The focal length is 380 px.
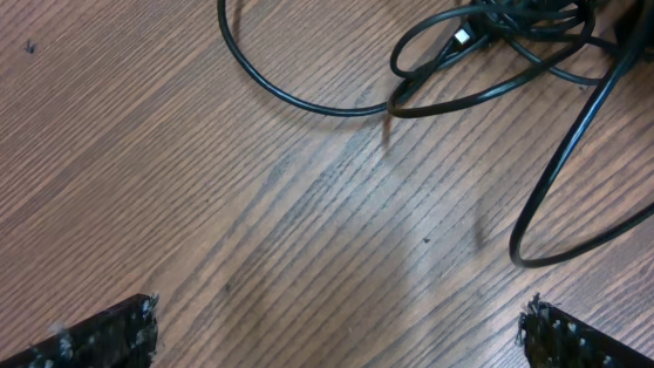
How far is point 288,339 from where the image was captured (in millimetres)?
229

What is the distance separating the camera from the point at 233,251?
240 millimetres

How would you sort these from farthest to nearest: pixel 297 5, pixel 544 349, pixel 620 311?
pixel 297 5, pixel 620 311, pixel 544 349

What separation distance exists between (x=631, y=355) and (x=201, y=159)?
0.23m

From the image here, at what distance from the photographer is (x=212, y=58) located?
10.20 inches

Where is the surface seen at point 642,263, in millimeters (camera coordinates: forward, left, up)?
(213, -186, -47)

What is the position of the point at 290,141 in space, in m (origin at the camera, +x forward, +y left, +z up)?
(0.246, 0.023, 0.027)

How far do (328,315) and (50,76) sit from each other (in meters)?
0.25

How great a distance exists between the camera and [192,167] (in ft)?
0.82

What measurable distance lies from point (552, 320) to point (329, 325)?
0.16 metres

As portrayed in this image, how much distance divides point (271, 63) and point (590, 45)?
8.14 inches

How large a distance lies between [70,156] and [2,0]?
0.425 feet

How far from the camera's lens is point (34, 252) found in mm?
253

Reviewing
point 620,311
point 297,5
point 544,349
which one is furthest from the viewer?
point 297,5

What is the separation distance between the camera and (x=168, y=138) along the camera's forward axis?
25.4 centimetres

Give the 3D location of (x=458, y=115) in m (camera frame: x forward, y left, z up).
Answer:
(0.237, -0.083, 0.043)

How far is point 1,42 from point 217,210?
19.9cm

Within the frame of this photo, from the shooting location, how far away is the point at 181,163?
251 mm

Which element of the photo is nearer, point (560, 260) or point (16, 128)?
point (560, 260)

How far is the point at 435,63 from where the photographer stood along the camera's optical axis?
0.787 ft

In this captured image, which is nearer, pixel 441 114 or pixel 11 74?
pixel 441 114

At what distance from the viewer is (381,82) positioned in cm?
24.5

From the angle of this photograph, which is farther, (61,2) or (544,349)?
(61,2)
